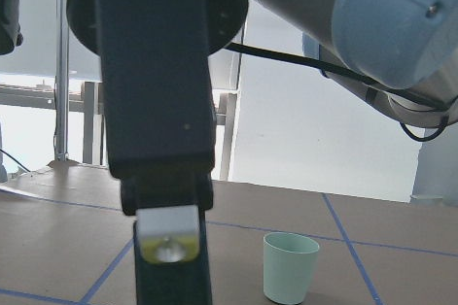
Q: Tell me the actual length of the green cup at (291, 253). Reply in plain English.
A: Around 0.10 m long.
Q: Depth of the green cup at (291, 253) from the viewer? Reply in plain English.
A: About 0.60 m.
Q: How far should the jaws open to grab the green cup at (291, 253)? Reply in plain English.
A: Something like 0.07 m.
